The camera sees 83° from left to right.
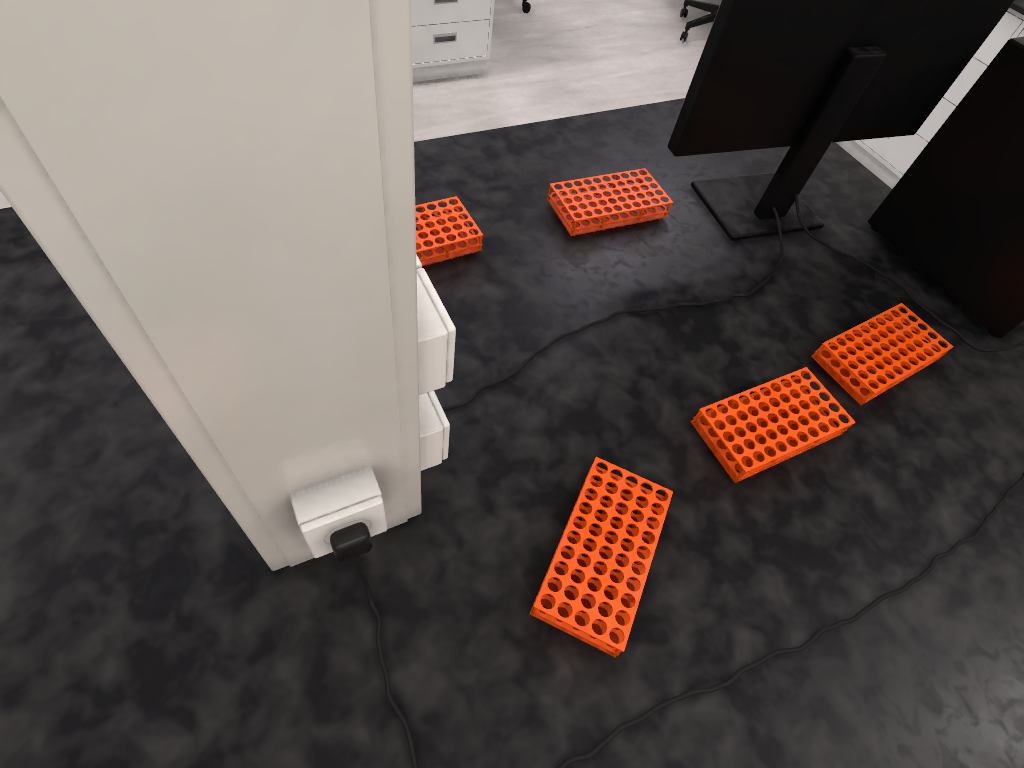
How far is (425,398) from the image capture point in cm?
67.6

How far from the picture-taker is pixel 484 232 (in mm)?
1139

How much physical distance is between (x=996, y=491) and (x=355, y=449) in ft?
3.302

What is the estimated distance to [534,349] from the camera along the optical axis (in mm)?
987

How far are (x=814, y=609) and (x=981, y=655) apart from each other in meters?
0.227

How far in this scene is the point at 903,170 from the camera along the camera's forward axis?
9.287ft

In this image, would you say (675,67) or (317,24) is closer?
(317,24)

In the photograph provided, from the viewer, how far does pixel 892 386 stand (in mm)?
1022

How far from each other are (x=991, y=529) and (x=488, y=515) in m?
0.776

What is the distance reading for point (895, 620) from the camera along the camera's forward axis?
0.792 metres

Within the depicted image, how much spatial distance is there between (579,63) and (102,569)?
3.434 metres

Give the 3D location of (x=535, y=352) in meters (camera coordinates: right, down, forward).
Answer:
(0.039, -0.053, 0.975)

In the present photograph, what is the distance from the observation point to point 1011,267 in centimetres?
107.3

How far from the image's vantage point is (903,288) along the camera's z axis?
3.895ft

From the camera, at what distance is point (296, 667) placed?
674 mm

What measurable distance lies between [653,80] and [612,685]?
11.178 ft

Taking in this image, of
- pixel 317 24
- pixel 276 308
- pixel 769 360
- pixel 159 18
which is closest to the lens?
pixel 159 18

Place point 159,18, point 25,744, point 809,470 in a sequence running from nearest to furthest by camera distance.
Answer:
point 159,18 → point 25,744 → point 809,470

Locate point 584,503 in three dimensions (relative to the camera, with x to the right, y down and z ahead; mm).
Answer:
(104, 172, 836)

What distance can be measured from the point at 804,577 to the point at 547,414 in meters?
0.430

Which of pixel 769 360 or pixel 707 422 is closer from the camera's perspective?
pixel 707 422

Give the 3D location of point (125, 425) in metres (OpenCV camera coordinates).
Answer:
(-0.546, 0.059, 0.820)

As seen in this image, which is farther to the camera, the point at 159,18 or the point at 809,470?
the point at 809,470
